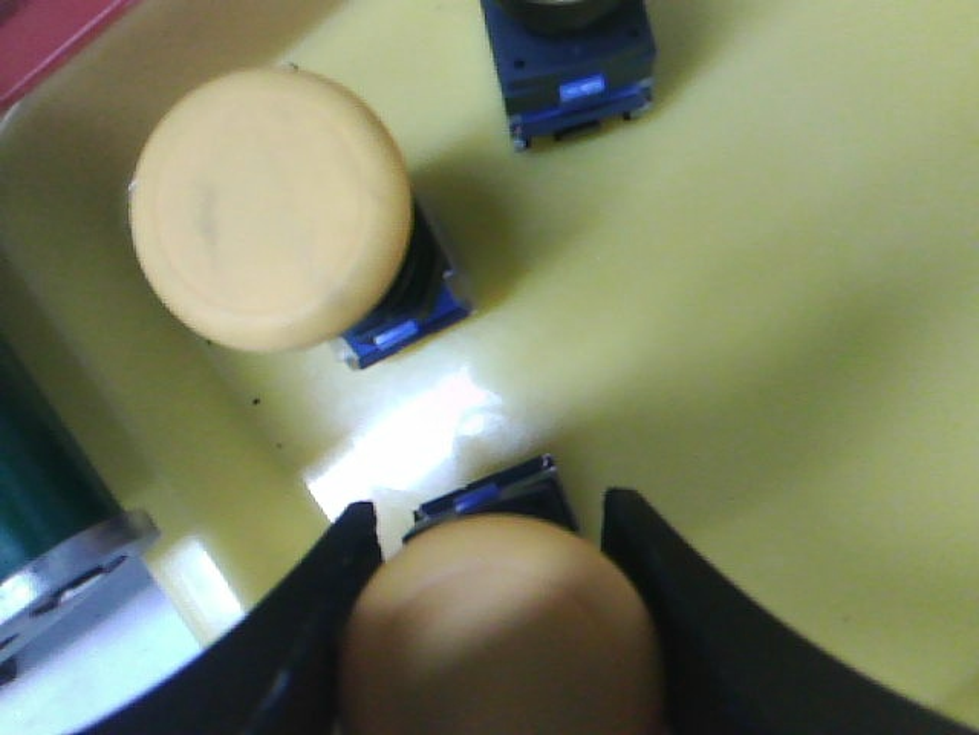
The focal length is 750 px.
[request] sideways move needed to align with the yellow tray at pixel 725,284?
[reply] 4.9cm to the right
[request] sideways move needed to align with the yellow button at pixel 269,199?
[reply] 3.2cm to the left
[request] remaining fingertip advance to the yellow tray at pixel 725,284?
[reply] 6.3cm
